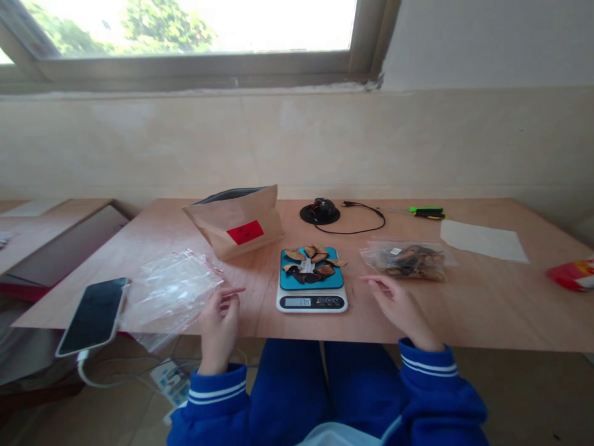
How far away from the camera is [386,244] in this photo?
18.58 inches

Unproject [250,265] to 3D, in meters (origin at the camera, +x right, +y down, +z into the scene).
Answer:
(-0.109, 0.134, 0.464)

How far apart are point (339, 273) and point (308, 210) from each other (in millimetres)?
292

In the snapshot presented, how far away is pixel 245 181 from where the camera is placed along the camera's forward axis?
65.0 centimetres

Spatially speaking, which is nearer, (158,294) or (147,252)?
(158,294)

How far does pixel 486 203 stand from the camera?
671 mm

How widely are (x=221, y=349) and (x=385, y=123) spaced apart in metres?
0.679

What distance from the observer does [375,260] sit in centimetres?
41.4

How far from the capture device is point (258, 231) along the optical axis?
42.9 centimetres

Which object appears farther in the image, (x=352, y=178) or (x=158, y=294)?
(x=352, y=178)

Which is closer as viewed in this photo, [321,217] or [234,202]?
[234,202]

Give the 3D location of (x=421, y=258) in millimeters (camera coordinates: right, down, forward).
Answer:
(252, 97, 401)

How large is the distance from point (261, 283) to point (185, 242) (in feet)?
0.907

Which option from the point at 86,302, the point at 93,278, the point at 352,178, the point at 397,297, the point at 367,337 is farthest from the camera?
the point at 352,178

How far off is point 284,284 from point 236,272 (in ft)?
0.416

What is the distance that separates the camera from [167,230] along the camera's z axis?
0.571 m

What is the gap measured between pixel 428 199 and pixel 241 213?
2.150ft

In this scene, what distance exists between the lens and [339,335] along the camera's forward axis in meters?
0.339

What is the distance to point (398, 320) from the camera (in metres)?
0.282

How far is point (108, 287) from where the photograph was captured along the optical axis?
0.411m

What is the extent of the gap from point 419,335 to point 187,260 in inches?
18.66

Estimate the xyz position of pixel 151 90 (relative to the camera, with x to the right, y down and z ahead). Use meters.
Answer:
(-0.329, -0.399, 0.450)

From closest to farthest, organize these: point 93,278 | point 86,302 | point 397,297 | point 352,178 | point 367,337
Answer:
point 397,297 → point 367,337 → point 86,302 → point 93,278 → point 352,178
